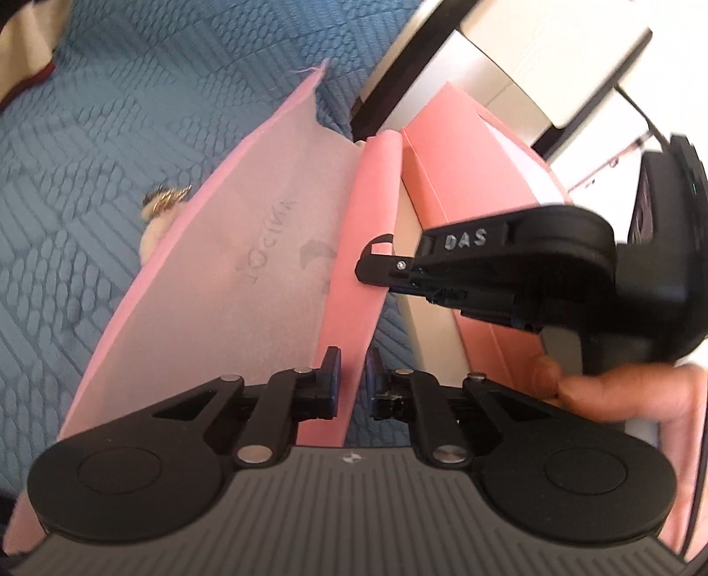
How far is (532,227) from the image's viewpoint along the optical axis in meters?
0.091

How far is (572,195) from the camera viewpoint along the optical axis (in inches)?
20.63

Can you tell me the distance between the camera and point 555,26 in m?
0.294

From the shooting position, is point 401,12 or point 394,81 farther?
point 394,81

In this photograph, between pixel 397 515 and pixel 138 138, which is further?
pixel 138 138

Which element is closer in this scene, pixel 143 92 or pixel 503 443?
pixel 503 443

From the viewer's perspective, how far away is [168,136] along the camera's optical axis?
0.728ft

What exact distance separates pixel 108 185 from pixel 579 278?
0.849 feet

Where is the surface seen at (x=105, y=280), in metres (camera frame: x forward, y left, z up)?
(0.151, 0.140, 0.001)

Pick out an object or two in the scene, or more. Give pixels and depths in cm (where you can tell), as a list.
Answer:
- pink paper bag [248,275]
- blue quilted bedspread [89,155]: 17.2 cm
- small gold-coloured trinket [166,200]: 18.0 cm

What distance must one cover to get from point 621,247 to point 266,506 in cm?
11.6

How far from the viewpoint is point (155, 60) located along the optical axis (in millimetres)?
244

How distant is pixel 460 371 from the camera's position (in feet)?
0.890

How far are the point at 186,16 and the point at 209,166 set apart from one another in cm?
18.2

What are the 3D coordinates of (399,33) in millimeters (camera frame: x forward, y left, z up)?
(294, -49, 273)

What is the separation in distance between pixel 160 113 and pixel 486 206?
0.296 metres

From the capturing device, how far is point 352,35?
0.287 m

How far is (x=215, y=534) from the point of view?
37mm
